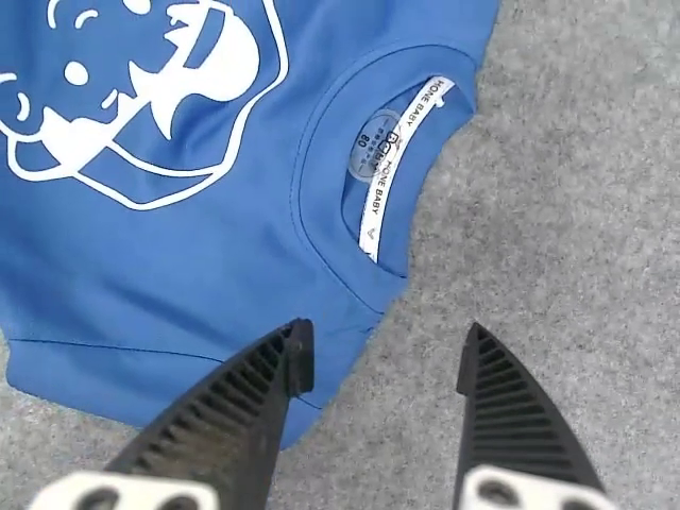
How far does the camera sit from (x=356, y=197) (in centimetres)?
23.3

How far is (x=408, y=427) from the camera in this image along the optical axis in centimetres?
25.3

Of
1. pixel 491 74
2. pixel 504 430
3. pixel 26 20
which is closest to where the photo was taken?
pixel 504 430

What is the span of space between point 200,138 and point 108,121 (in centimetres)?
4.1

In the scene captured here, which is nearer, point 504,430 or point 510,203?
point 504,430

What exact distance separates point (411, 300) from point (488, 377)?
0.14 m

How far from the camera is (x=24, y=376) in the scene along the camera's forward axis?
0.22 meters

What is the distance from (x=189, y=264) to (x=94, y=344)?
60 millimetres

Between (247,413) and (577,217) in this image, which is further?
(577,217)

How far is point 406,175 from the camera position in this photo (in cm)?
23.6

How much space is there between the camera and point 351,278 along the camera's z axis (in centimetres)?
23.5

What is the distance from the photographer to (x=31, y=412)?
0.727 feet

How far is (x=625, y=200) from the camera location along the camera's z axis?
10.49 inches

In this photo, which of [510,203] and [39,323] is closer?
[39,323]

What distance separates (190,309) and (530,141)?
0.629 feet

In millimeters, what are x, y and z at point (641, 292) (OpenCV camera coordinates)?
(164, 21, 272)

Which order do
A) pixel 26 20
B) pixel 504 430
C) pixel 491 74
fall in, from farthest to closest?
pixel 491 74, pixel 26 20, pixel 504 430

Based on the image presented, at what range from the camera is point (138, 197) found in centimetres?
21.9

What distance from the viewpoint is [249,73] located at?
0.22 metres

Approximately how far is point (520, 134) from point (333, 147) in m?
0.10

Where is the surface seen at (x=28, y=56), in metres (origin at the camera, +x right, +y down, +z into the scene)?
(-0.143, -0.088, 0.212)

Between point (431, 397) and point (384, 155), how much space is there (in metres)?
0.13

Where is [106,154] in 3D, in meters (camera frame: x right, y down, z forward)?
(-0.111, -0.046, 0.220)
